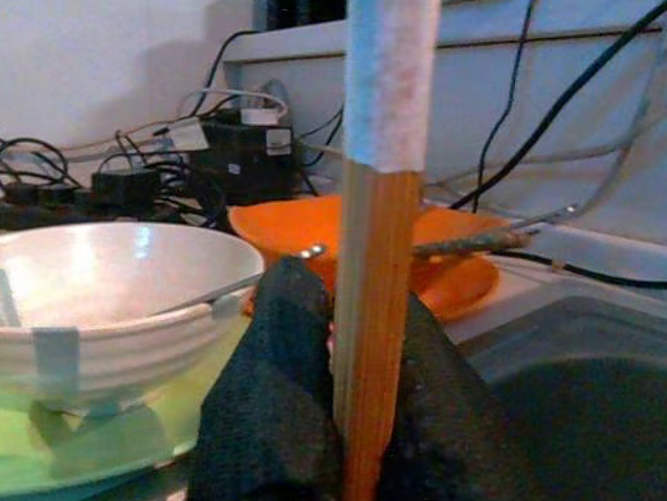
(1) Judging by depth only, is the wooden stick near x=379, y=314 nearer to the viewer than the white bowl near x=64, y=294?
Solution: Yes.
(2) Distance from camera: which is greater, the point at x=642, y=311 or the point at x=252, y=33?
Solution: The point at x=252, y=33.
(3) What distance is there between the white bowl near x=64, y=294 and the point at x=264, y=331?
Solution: 25.4 cm.
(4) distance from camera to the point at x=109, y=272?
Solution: 29.2 cm.
